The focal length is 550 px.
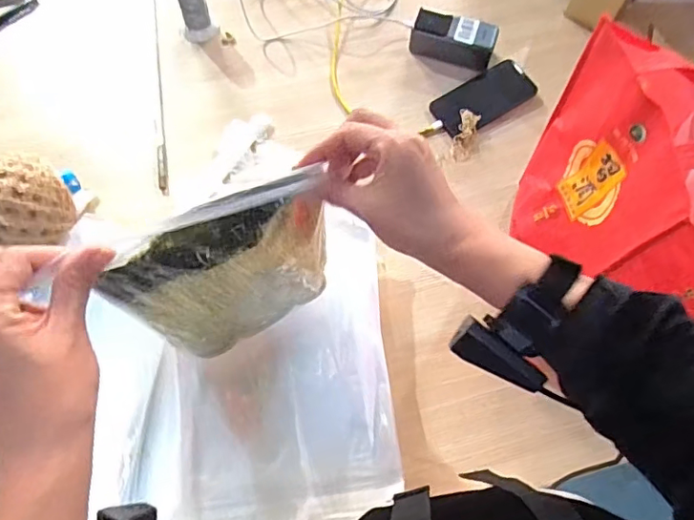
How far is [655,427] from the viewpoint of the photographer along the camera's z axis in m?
0.325

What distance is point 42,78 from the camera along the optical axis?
34.50 inches

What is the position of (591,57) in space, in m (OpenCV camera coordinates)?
(0.257, -0.213, 0.572)

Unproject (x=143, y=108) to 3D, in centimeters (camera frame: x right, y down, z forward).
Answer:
(-30.6, -22.9, 85.0)

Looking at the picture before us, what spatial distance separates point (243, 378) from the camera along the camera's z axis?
629 mm

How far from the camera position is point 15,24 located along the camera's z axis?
0.907m

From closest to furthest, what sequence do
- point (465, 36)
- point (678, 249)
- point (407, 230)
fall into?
point (407, 230)
point (678, 249)
point (465, 36)

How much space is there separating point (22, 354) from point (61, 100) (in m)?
0.685

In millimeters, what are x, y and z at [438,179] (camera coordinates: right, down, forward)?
(65, -56, 386)

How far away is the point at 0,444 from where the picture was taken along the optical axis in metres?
0.307

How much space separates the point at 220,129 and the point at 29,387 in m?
0.592

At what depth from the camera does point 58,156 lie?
0.828 metres

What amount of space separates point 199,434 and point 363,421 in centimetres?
17.8

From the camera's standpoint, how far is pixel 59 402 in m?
0.312

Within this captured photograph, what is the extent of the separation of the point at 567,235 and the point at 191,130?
1.811 feet

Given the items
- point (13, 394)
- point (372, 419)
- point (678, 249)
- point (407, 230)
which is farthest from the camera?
point (372, 419)

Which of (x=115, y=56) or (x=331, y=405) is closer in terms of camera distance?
(x=331, y=405)

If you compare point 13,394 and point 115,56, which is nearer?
point 13,394

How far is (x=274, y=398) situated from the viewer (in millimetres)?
622

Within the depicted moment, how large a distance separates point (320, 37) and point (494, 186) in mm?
378

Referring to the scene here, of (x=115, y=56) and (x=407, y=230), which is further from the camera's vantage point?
(x=115, y=56)

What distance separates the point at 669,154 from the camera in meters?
0.489

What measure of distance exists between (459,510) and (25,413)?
11.28 inches
